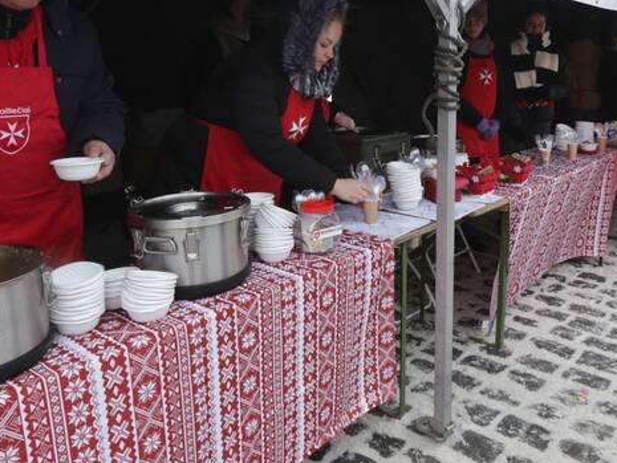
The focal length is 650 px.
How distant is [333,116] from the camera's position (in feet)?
20.2

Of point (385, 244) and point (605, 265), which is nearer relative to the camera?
point (385, 244)

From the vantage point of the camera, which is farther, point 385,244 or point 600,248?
point 600,248

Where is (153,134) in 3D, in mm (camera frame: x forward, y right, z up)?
(5766, -1284, 858)

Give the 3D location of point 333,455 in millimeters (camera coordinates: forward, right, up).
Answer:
(3191, 144, -1011)

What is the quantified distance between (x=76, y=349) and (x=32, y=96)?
99cm

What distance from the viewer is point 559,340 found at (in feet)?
13.6

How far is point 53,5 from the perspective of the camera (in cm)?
254

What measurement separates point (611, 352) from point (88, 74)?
3.36 metres

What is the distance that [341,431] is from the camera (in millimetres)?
3278

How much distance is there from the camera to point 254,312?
2.38 meters

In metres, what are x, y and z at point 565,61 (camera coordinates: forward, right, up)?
(6.77, 2.90, 1.90)

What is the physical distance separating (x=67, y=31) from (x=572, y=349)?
131 inches

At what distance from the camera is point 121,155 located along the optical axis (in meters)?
5.80

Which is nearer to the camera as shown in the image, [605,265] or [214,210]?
[214,210]

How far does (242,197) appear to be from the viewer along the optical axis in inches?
101

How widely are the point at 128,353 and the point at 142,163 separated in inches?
152

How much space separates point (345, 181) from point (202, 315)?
1117mm

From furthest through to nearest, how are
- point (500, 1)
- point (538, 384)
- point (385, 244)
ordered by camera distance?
point (500, 1) → point (538, 384) → point (385, 244)

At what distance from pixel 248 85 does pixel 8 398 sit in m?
1.63

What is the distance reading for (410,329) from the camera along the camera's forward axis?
4.38 meters

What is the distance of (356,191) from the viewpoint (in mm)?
3097

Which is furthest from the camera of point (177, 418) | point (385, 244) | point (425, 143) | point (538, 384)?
point (425, 143)
